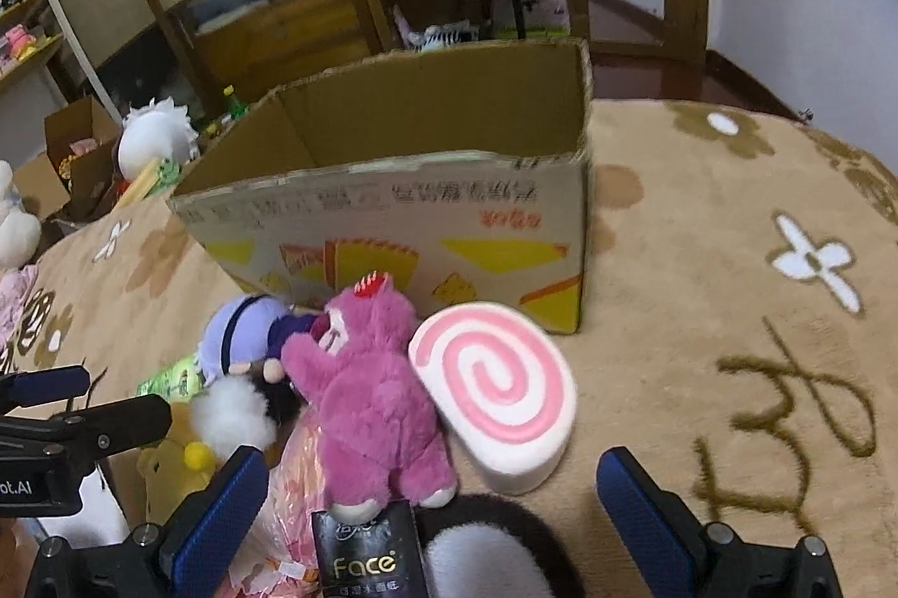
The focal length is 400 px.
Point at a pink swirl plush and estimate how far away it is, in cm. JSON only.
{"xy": [500, 384], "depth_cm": 14.9}
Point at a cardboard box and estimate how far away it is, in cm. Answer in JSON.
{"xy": [440, 170], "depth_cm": 13.3}
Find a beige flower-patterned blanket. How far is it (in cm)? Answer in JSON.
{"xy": [760, 344], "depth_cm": 16.9}
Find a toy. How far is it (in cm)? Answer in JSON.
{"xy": [159, 130], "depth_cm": 71.2}
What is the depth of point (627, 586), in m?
0.136
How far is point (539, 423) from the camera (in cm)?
13.8
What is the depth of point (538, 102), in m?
0.221
